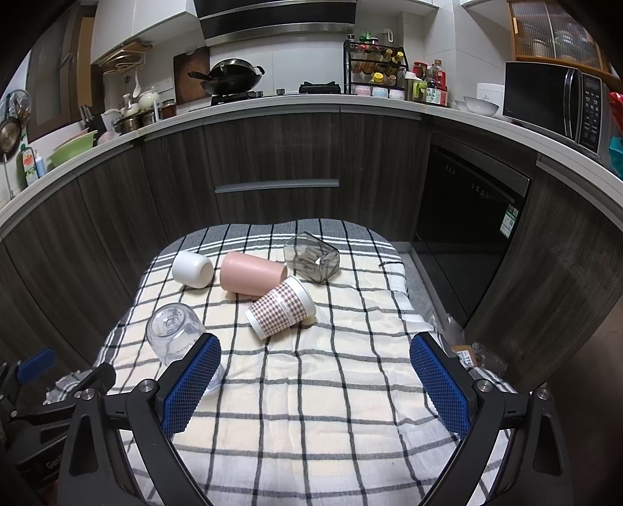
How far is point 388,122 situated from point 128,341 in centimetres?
112.1

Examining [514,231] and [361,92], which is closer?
[514,231]

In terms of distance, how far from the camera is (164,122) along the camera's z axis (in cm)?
77.5

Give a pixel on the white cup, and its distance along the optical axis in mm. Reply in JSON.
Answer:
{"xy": [194, 269], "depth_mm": 402}

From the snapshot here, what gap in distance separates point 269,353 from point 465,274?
0.699m

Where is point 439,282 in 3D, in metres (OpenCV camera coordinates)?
(0.521, 0.062, 0.914)

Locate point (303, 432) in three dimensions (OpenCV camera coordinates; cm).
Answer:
(-1.5, 19.9, 24.0)

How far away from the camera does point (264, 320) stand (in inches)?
12.76

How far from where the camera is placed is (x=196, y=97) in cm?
113.6

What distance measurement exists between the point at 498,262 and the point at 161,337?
2.461ft

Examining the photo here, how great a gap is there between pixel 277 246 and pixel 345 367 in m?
0.321

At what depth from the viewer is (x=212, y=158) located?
37.02 inches

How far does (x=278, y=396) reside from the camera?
277mm

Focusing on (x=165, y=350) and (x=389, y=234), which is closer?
(x=165, y=350)

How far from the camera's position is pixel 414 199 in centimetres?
106.9

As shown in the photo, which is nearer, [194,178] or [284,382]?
[284,382]

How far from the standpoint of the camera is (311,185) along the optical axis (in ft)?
3.428

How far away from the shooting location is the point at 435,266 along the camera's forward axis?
942 mm
